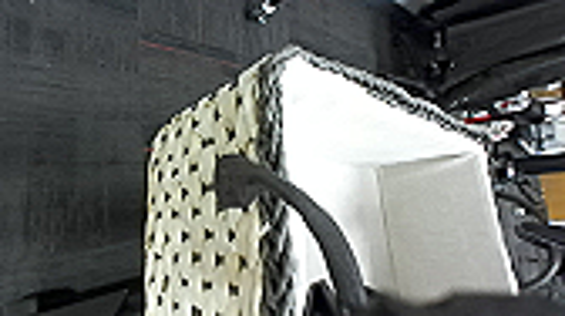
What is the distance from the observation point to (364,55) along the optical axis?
1.716 meters

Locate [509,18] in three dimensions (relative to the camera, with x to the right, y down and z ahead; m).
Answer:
(0.974, -0.625, 1.262)

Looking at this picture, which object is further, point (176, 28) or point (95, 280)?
point (176, 28)

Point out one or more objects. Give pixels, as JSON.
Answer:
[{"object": "dark loop handle", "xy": [287, 203]}, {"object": "basket", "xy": [203, 243]}]

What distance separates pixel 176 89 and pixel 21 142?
417mm

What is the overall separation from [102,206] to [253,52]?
0.768m

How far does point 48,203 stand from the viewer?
692mm

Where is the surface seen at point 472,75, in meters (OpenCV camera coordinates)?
(0.870, -0.408, 1.345)

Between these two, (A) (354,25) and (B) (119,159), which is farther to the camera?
(A) (354,25)

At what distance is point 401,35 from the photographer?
1881 mm

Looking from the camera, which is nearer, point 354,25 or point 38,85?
point 38,85

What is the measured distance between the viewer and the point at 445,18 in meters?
1.480

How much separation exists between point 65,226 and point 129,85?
0.405m

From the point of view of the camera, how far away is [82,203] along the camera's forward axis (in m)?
0.736

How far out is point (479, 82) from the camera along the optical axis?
133.5 centimetres

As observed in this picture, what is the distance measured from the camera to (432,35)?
216.2cm

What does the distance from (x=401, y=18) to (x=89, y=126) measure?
1.952 meters

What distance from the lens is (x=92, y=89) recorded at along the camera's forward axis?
78.3 cm
